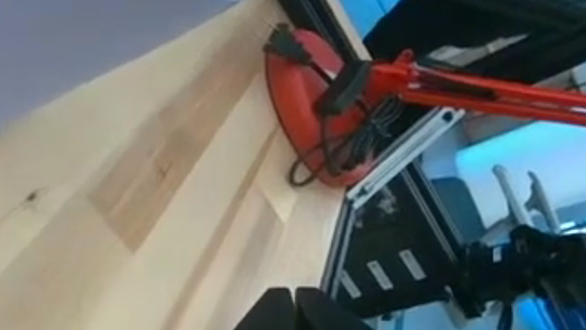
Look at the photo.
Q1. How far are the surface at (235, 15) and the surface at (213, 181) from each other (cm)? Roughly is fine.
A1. 18 centimetres

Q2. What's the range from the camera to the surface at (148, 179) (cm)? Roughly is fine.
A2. 32 centimetres

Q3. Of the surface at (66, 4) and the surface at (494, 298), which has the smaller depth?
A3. The surface at (66, 4)

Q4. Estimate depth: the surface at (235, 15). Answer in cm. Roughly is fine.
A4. 50 centimetres

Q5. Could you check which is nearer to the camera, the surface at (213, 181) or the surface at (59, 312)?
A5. The surface at (59, 312)

